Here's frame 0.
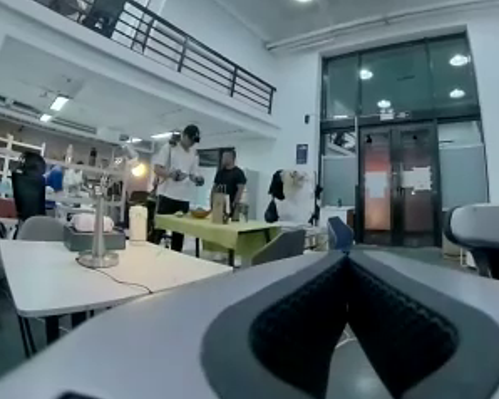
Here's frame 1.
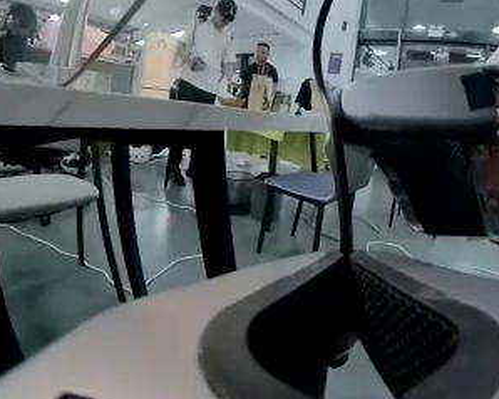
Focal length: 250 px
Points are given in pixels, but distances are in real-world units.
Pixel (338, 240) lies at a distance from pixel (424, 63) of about four hundred centimetres.
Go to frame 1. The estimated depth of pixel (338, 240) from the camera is one hundred fifty-eight centimetres.
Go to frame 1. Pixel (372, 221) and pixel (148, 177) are two hundred eight centimetres apart.
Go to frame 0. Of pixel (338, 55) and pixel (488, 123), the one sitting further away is pixel (338, 55).
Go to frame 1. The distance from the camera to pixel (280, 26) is three hundred ninety-five centimetres.
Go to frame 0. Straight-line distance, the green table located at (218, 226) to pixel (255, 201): four hundred two centimetres.
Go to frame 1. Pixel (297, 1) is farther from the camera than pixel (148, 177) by one hundred sixty centimetres.
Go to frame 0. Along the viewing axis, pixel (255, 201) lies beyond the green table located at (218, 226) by three hundred ninety-nine centimetres.
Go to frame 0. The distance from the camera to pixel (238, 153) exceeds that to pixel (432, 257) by three hundred twenty-six centimetres.
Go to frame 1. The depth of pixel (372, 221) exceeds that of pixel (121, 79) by one hundred thirty-two centimetres.
